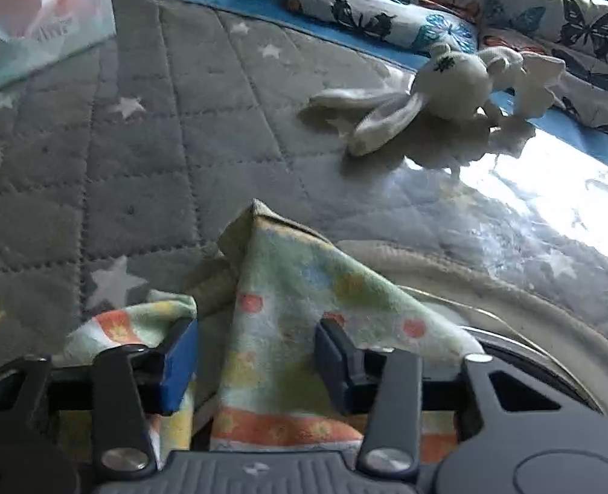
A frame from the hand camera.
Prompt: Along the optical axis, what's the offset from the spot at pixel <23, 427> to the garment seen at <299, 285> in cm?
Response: about 11.6 cm

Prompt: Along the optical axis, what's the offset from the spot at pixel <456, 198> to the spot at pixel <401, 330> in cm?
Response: about -8.1 cm

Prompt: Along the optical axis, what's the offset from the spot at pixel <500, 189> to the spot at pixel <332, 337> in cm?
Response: about -14.3 cm

